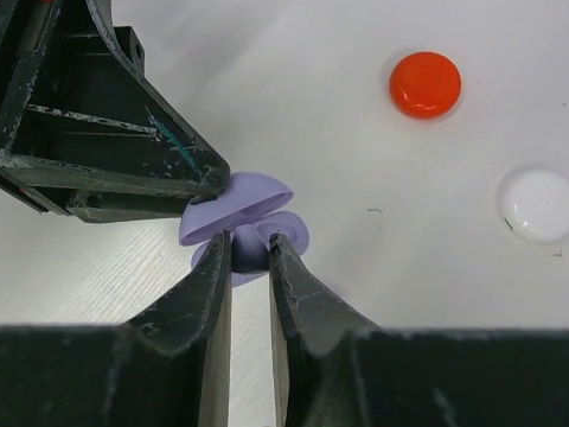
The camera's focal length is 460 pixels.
the point at x=475, y=256 to the point at x=282, y=20 straight line (centimeters) = 22.4
farther object (the point at x=6, y=370 | the point at x=475, y=256) = point at x=475, y=256
spatial distance the point at x=529, y=215 to the point at x=6, y=370 (centimeters) = 33.0
measured depth of the point at x=282, y=20 (centimeters) = 35.3
